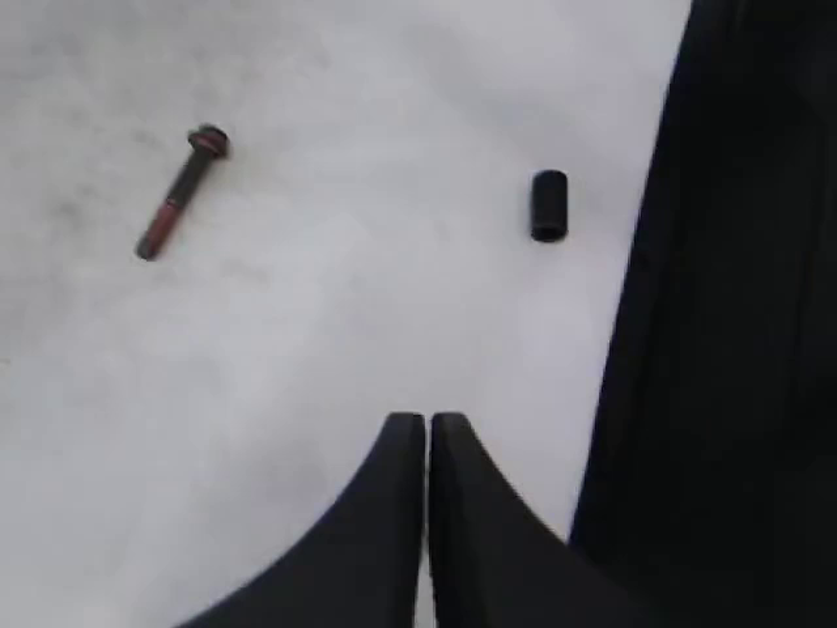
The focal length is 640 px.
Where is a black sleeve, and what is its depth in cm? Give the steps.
Position in the image: (548, 204)
Endpoints: (549, 170), (549, 242)
Span in the image = 242 - 170 = 72 px
True span ≈ 3.6 cm
Distance from the camera = focal length * true span / span in the image = 640 * 3.6 / 72 = 32.0 cm
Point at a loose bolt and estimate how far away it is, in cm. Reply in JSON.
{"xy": [181, 195], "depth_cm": 30.5}
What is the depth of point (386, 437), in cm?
10.4
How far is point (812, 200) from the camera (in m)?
0.336
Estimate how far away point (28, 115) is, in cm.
32.6
